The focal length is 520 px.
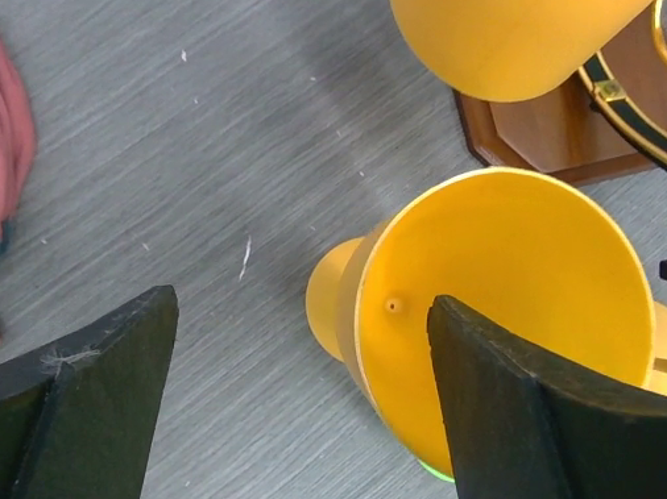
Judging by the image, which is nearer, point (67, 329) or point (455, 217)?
point (455, 217)

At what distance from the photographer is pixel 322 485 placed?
290mm

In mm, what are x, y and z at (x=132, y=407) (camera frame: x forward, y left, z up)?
(110, 44, -34)

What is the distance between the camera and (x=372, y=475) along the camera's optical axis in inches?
11.55

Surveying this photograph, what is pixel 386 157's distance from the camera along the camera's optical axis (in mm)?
305

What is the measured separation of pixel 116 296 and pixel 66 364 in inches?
8.18

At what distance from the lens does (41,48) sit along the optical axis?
0.926ft

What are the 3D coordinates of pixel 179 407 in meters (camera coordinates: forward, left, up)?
(0.282, 0.085, -0.087)

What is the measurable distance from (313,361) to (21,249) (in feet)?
0.568

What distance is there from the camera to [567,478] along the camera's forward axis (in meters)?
0.072

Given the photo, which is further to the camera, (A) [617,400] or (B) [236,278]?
(B) [236,278]

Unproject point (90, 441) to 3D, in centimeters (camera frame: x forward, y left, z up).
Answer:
(8.9, 4.3, -3.4)

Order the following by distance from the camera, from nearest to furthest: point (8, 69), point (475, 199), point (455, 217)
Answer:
1. point (475, 199)
2. point (455, 217)
3. point (8, 69)

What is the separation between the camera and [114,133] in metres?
0.285

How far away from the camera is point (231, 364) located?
0.287 m

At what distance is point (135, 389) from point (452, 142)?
0.815ft

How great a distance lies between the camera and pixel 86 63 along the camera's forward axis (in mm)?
285

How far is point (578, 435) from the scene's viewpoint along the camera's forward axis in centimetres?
7.0

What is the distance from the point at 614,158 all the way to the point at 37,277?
0.340 meters

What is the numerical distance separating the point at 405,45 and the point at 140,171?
0.569ft

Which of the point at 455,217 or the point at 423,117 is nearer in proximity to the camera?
the point at 455,217

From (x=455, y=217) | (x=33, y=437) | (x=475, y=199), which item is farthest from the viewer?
(x=455, y=217)

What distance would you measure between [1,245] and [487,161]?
272 millimetres
